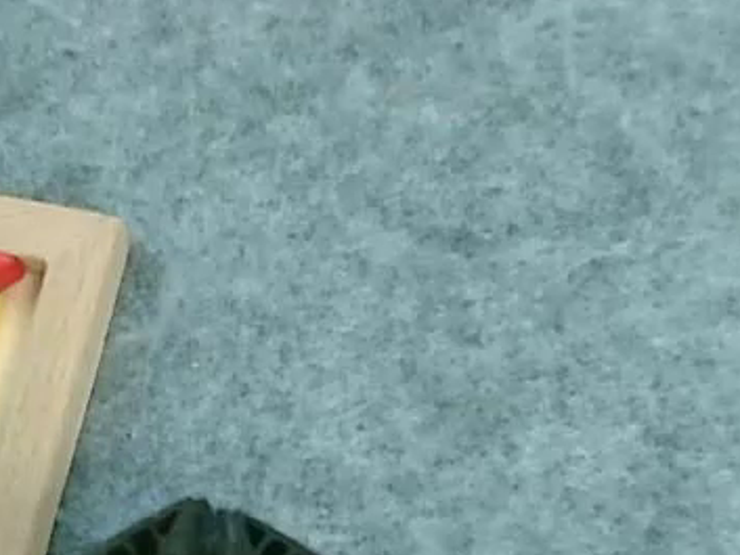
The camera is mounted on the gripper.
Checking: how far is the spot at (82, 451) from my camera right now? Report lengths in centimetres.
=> 14.5 cm
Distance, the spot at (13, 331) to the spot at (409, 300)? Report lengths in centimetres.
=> 6.4 cm
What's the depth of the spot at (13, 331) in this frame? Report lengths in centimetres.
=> 14.5 cm
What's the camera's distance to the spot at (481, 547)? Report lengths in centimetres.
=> 14.2 cm
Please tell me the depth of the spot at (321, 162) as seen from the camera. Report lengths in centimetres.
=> 16.3 cm
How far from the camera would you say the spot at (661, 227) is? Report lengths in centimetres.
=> 16.0 cm
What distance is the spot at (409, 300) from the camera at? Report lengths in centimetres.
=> 15.5 cm
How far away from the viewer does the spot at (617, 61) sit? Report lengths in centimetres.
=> 17.0 cm
